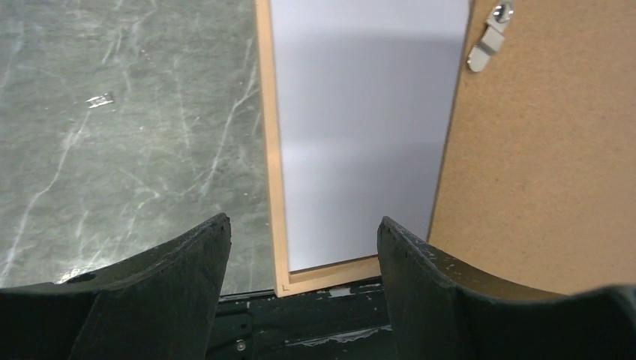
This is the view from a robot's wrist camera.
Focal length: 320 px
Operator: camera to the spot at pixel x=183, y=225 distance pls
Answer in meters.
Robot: Maybe 0.354 meters.
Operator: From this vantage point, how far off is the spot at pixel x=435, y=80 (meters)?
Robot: Roughly 0.460 meters from the viewpoint.
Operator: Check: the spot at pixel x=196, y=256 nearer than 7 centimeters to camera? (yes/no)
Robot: no
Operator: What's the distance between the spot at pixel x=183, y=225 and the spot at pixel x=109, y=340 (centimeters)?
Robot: My estimate is 31.1 centimeters.
